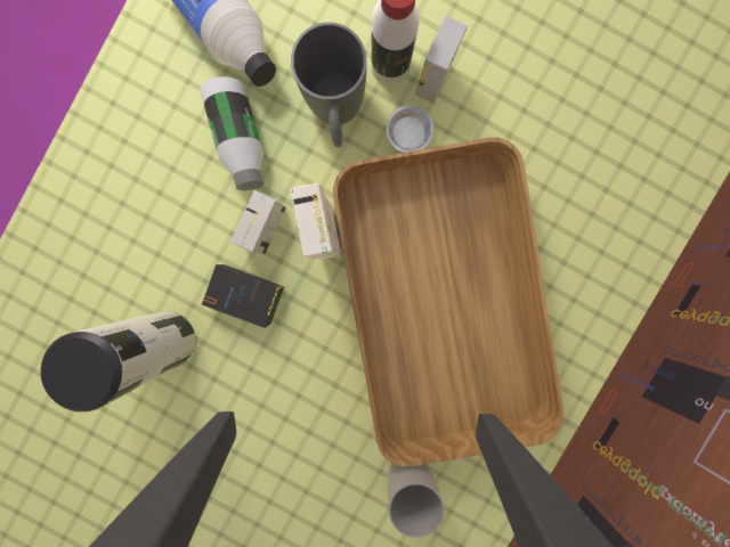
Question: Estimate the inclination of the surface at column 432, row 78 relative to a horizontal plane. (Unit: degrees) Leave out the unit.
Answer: 90

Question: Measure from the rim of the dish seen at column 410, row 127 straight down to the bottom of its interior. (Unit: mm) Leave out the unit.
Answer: 9

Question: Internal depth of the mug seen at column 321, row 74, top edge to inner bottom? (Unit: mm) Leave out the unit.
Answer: 67

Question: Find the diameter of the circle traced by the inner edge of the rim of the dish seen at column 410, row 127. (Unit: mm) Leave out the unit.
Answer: 47

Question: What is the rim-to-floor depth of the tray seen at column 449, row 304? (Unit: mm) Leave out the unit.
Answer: 41

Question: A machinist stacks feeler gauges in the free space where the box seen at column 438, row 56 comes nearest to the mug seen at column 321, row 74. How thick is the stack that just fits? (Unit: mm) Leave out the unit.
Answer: 56

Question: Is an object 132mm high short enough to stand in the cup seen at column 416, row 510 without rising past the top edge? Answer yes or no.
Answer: No.

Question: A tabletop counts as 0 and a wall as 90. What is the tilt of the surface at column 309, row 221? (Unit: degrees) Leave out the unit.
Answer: 0

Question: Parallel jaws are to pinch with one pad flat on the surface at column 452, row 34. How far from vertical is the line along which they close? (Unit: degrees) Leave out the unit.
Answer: 0

